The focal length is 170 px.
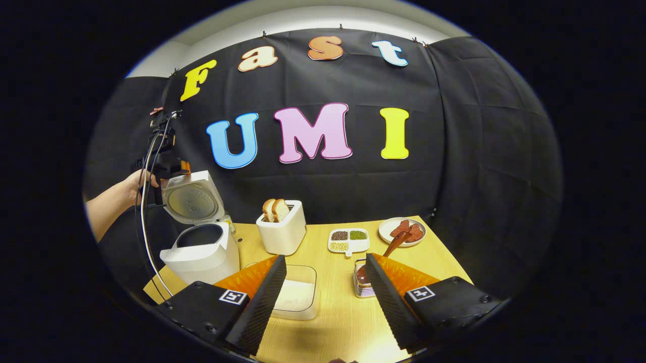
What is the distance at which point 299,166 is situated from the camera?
0.800 metres

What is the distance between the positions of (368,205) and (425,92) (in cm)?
91.2

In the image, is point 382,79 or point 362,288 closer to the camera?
point 362,288

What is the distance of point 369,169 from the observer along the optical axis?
81.6 centimetres

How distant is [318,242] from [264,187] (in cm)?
43.3

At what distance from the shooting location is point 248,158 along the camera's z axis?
2.507ft

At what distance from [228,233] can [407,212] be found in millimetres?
956

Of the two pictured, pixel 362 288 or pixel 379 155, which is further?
pixel 379 155

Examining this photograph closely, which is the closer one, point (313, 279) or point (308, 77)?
point (313, 279)

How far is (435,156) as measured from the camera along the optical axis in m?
0.819

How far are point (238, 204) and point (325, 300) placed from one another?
74.3 cm

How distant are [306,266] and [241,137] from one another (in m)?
0.740

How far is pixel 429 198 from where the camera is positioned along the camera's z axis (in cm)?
89.5

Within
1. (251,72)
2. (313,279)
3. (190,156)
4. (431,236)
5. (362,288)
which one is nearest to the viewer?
(362,288)

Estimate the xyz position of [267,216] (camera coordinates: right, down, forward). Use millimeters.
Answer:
(-204, 126, 552)

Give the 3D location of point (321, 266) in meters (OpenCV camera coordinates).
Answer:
(-0.008, 0.311, 0.481)

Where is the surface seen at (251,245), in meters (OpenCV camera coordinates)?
(-0.317, 0.301, 0.613)

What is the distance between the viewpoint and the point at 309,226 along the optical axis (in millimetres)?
765

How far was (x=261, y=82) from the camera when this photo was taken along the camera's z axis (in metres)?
0.645

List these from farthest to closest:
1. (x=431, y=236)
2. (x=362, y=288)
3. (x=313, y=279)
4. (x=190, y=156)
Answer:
1. (x=190, y=156)
2. (x=431, y=236)
3. (x=313, y=279)
4. (x=362, y=288)

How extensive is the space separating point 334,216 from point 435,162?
0.733 m

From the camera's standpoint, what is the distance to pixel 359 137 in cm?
77.0

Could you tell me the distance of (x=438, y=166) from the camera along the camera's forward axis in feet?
2.750
